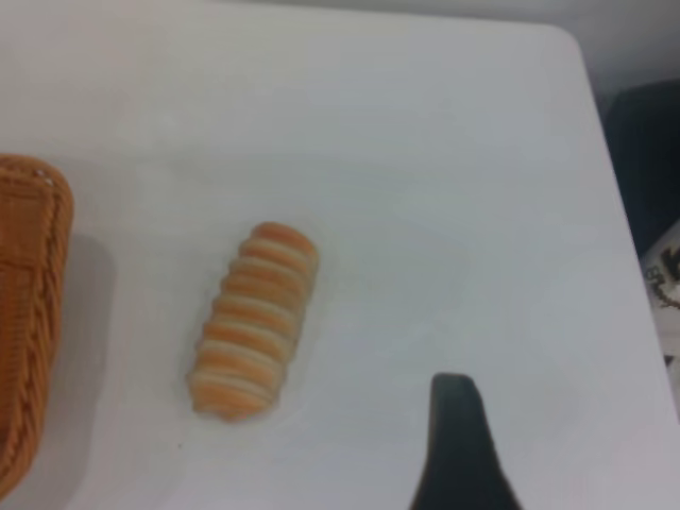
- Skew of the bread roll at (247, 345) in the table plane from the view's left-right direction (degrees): 77 degrees
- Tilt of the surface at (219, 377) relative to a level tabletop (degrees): 15 degrees
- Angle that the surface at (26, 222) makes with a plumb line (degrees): 25 degrees
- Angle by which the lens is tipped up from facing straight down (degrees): 29 degrees
